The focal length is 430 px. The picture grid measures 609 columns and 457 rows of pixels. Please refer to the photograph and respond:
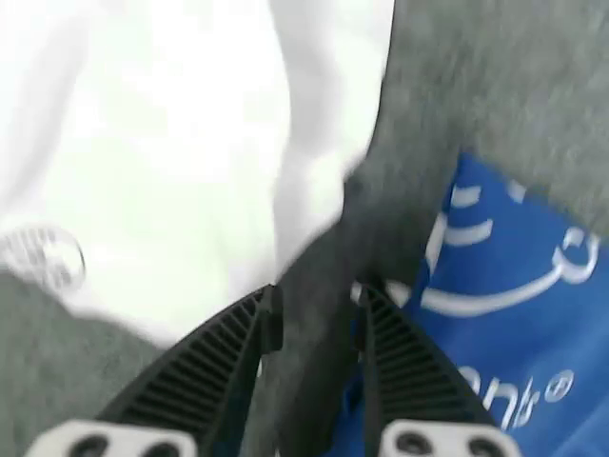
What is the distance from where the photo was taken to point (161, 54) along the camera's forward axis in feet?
0.522

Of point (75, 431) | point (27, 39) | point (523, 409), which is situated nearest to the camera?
point (75, 431)

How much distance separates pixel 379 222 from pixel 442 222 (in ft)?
0.133

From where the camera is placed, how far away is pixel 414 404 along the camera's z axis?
0.278 ft

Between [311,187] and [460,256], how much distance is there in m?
0.068

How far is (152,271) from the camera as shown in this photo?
0.560 ft

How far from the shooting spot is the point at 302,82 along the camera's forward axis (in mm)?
175

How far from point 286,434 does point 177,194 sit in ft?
0.392

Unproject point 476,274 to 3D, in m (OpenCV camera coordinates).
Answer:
(0.056, 0.016, 0.148)

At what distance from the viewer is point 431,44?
0.620 feet

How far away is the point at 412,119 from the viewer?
0.192 meters

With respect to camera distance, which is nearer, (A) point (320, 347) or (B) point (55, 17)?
(B) point (55, 17)

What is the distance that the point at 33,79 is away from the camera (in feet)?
0.489

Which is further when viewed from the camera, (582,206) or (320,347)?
(582,206)

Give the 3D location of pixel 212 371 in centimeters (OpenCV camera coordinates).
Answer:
(-2.2, 3.1, 9.4)

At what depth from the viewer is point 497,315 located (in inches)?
6.04

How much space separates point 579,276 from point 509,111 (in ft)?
0.286
